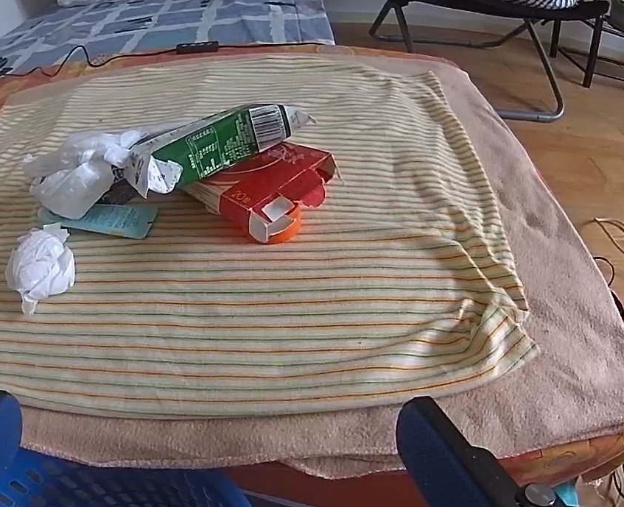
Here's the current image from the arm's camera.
In terms of distance from the camera, does the teal flat packet at (116, 218) exceed the crumpled white tissue ball at (41, 266)? (yes/no)
yes
How far is the red box at (267, 193) from me, looking through this camera?
Close to 11.7 in.
How far is the striped cloth at (277, 309) from where the picture was taken?
11.7 in or so.
Which of pixel (151, 23) and the white plastic bag at (76, 177) is at the front, depth-wise?
Pretty sure it's the white plastic bag at (76, 177).
Measure how far the crumpled white tissue ball at (41, 266) and the green carton at (223, 143) are from each other.
Roughly 6.3 in in a straight line.
Please report the distance between the lens and the green carton at (223, 143).
Looks like 12.8 in.
